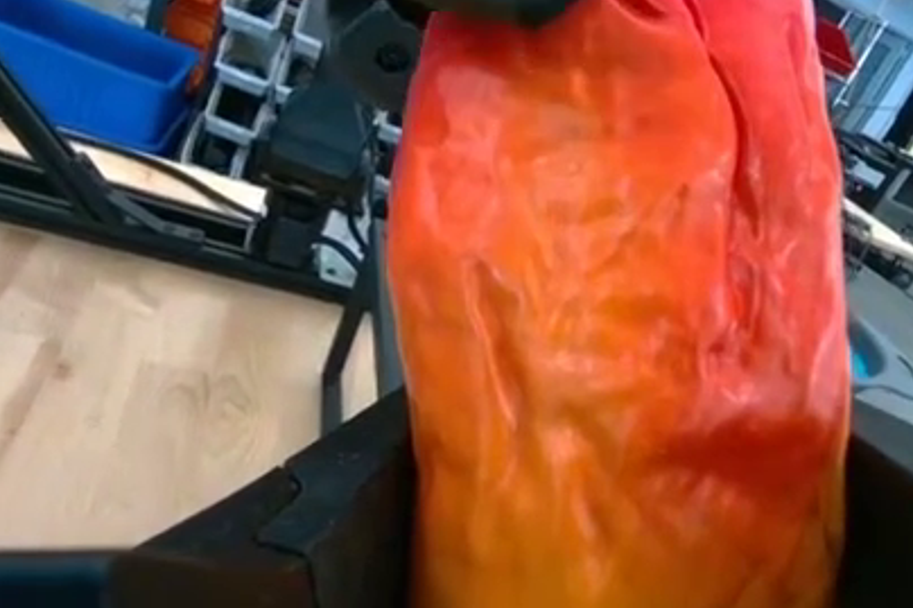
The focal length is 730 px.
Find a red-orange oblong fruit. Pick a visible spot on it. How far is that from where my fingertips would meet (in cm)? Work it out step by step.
Where the fingertips would meet: at (603, 401), depth ≈ 10.9 cm
Red-orange oblong fruit: at (615, 274), depth ≈ 7.2 cm
Ahead = object depth − fingertip depth = 7.2 − 10.9 = -3.7 cm
Right of the fingertips ≈ -0.2 cm
Down from the fingertips ≈ -1.9 cm
Total distance = √(ahead² + right² + down²) = √((-3.7)² + (-0.2)² + (-1.9)²) = 4.2 cm
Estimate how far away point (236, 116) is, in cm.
225.3
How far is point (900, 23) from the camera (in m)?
5.15
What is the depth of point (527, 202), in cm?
7.4
